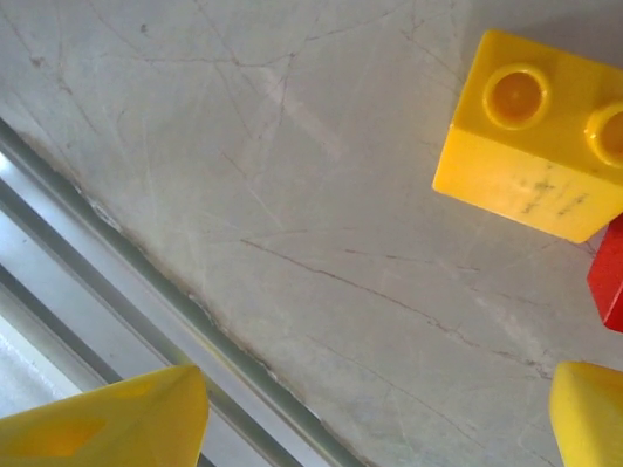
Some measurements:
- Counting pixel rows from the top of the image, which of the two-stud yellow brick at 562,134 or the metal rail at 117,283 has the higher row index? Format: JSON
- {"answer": "the metal rail"}
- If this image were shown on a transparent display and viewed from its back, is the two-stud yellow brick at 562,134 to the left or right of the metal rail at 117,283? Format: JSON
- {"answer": "left"}
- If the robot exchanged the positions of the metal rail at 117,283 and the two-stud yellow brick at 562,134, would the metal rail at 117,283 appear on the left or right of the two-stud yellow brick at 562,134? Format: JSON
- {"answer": "right"}
